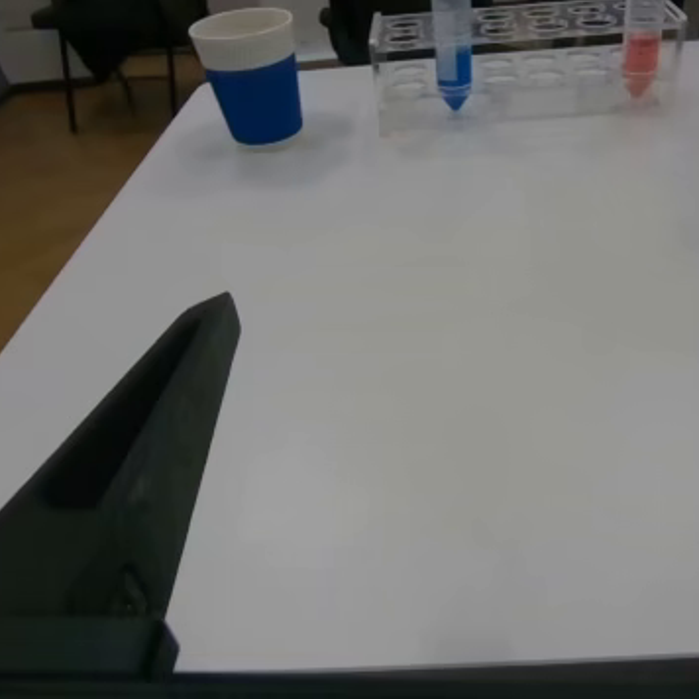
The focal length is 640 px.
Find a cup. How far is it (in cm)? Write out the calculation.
Position in the image: (242, 38)
Edge pixels: (210, 82), (298, 72)
Size in pixels = √((298 - 210)² + (82 - 72)²) = 89 px
Physical size ≈ 6.6 cm
Distance = focal length × physical size / size in pixels = 640 × 6.6 / 89 = 47.5 cm
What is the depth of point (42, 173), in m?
2.184
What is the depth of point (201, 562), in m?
0.249
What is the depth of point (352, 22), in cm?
125.5
